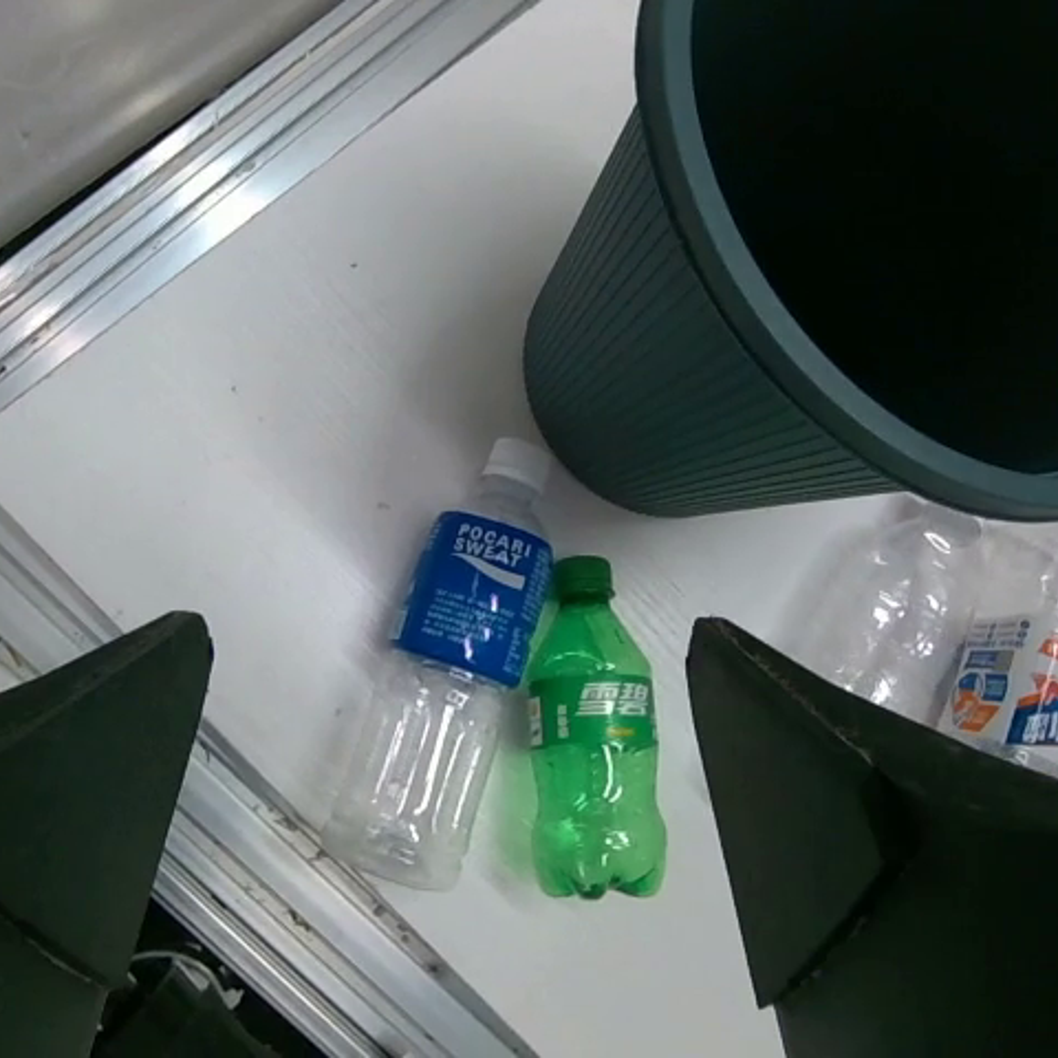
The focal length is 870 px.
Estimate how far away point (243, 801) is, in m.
0.410
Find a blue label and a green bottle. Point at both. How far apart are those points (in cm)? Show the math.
Blue label: at (474, 605), depth: about 38.7 cm
Green bottle: at (602, 836), depth: about 39.2 cm
Offset in the image plane: about 12.0 cm
Depth offset = 39.2 - 38.7 = 0.5 cm
Distance = sqrt(offset in the image plane^2 + depth offset^2) = sqrt(12.0^2 + 0.5^2) = 12.0 cm
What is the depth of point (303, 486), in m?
0.434
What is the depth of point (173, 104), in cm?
45.8
